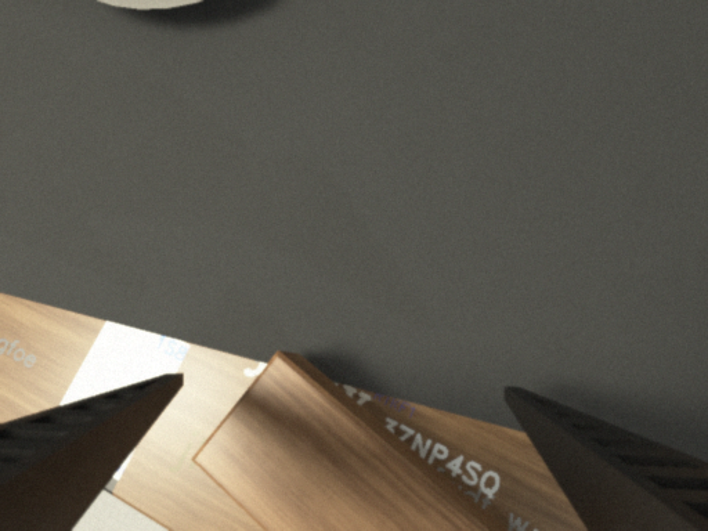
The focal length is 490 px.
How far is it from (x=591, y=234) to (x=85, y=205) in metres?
0.209

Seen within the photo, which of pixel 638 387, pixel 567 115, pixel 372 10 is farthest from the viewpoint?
pixel 372 10

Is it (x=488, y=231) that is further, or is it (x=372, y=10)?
(x=372, y=10)

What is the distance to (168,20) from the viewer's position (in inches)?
9.06

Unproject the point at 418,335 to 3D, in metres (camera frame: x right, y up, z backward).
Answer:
(0.024, -0.026, -0.187)

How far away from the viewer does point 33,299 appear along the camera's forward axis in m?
0.208

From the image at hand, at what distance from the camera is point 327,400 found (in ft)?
0.501

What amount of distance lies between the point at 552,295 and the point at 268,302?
0.109 metres

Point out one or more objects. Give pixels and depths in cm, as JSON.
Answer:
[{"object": "block", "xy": [327, 462], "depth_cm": 14.9}]

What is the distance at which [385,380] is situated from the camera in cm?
18.5

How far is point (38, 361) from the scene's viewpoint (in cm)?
20.2

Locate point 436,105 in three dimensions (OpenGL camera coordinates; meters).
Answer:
(0.034, 0.067, -0.206)

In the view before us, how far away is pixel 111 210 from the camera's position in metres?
0.213

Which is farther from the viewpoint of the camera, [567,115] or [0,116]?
[0,116]

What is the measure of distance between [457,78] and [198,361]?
157mm

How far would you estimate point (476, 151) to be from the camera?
0.654ft

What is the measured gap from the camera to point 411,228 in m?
0.196

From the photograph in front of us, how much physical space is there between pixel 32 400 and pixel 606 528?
0.207 metres
